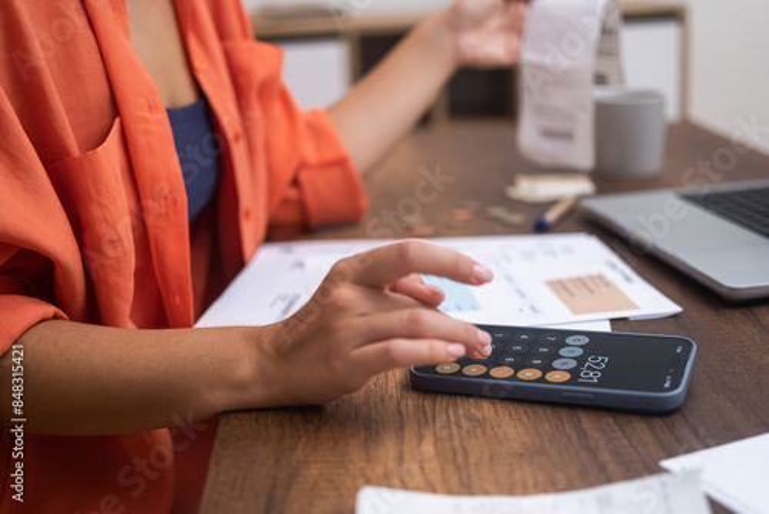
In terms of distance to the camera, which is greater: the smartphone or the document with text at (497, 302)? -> The document with text
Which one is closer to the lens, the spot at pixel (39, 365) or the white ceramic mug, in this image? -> The spot at pixel (39, 365)
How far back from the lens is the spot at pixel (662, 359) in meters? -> 0.606 meters
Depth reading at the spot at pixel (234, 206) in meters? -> 0.884 meters
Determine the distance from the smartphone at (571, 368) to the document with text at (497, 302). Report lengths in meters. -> 0.117 meters
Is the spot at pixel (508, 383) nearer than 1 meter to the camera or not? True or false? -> True
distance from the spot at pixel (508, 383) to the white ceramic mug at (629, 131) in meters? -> 0.460 meters
